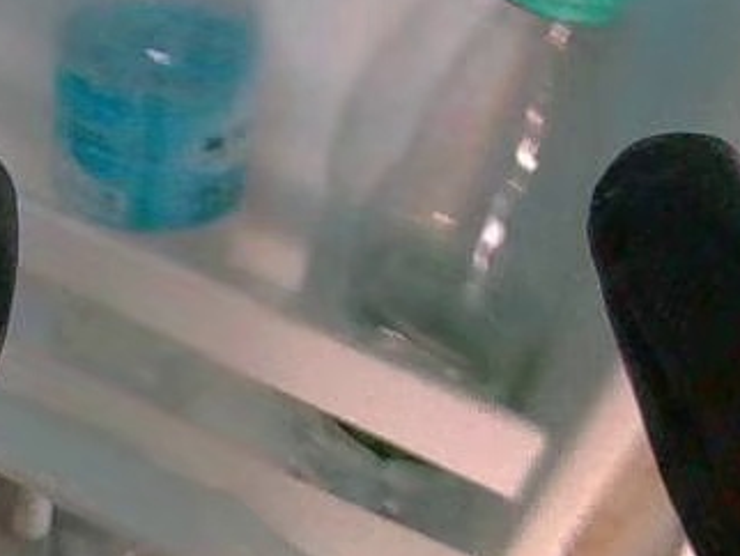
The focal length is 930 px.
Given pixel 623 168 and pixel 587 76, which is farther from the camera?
pixel 587 76

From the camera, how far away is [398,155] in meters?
0.28

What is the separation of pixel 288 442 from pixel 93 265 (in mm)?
76

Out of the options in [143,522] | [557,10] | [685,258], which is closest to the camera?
[685,258]

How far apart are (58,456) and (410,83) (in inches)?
6.17

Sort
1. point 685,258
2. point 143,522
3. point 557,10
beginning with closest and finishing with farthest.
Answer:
1. point 685,258
2. point 557,10
3. point 143,522

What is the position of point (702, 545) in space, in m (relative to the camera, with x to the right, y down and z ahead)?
(0.027, 0.022, 0.085)

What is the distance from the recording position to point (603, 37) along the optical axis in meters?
0.24

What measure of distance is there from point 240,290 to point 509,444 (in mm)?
79

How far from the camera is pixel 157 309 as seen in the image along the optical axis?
0.850ft

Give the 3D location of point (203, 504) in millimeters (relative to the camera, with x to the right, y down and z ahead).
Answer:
(-50, 67, 280)

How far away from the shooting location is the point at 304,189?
29.9 centimetres

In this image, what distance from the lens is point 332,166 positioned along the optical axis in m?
0.29

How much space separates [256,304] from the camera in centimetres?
25.1

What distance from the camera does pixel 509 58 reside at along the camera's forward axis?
251 mm

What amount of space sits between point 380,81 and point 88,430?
5.40 inches

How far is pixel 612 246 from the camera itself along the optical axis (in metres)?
0.10

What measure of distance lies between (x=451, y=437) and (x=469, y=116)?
0.09m

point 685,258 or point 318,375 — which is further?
point 318,375

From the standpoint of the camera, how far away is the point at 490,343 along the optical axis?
28.5 centimetres

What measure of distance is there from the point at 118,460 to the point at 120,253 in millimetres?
66

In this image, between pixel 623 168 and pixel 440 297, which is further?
pixel 440 297

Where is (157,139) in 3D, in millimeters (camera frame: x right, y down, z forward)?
(-59, -38, 250)
